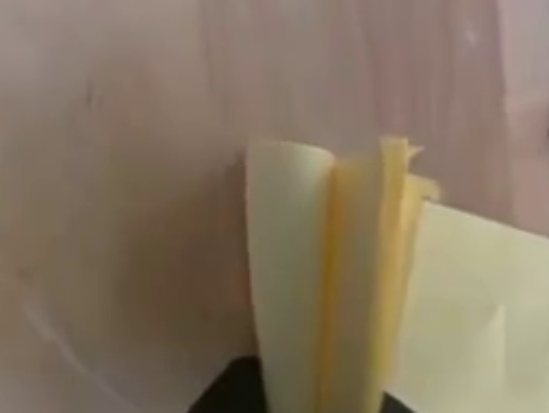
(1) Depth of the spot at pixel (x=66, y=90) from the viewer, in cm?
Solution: 9.5 cm.
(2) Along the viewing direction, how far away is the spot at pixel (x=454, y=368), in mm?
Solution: 109 mm.
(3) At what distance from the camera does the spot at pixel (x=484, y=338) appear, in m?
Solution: 0.110 m.
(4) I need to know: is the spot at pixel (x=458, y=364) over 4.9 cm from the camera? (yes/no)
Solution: Yes.
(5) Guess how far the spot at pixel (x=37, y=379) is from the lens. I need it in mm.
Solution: 97 mm.
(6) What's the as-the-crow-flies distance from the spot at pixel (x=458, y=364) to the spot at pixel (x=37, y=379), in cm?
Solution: 6.3 cm.
